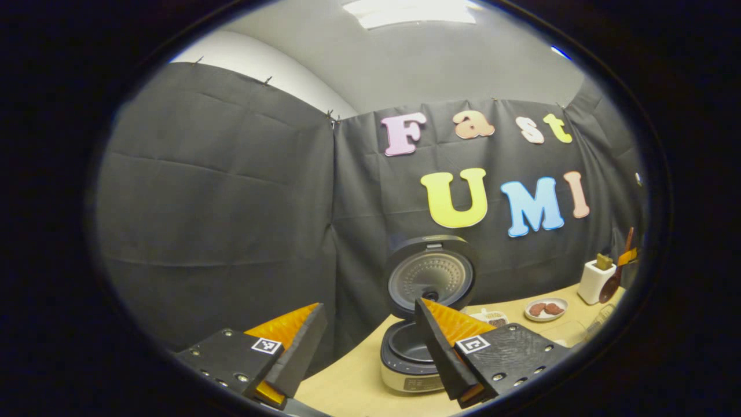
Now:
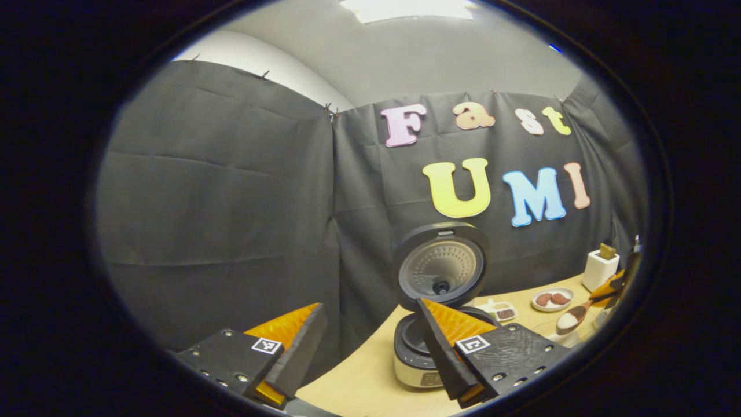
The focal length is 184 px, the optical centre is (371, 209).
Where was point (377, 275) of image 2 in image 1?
[373, 282]
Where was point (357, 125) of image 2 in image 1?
[358, 134]
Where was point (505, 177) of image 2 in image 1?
[503, 187]
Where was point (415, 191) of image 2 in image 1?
[413, 201]
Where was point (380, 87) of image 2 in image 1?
[382, 94]
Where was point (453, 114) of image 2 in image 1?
[453, 123]
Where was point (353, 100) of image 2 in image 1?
[355, 106]
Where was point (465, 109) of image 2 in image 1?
[465, 117]
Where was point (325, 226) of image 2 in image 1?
[324, 233]
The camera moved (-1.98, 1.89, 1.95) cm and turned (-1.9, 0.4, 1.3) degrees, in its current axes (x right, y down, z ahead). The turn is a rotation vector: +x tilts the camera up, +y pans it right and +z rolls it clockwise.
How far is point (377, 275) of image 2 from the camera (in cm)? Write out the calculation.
Same point in image 1: (373, 282)
Lens distortion: too large to triangulate
Estimated depth ≈ 94.0 cm
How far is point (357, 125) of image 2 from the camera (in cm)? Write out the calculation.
Same point in image 1: (358, 134)
Lens distortion: too large to triangulate
Estimated depth ≈ 118.1 cm
